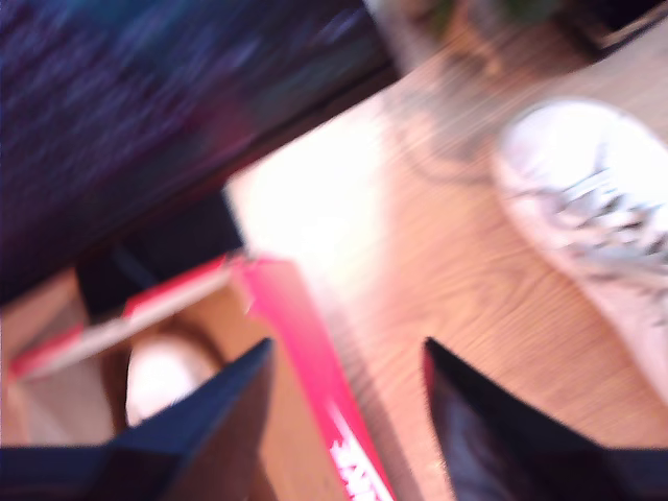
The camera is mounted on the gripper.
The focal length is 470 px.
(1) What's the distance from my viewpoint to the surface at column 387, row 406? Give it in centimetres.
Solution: 38.3
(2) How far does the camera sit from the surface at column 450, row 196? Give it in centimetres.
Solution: 37.7
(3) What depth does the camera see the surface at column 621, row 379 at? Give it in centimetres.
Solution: 33.4
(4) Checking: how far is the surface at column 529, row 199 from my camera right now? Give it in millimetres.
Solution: 356
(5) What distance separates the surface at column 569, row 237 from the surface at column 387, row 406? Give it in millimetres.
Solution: 190
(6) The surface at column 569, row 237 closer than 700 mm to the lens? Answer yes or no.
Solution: Yes.
